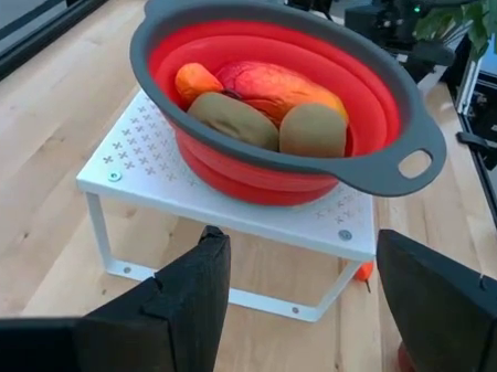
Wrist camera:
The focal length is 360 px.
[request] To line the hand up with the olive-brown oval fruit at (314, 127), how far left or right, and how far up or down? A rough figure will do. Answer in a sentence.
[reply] Slide 2 cm to the right and 1 cm up.
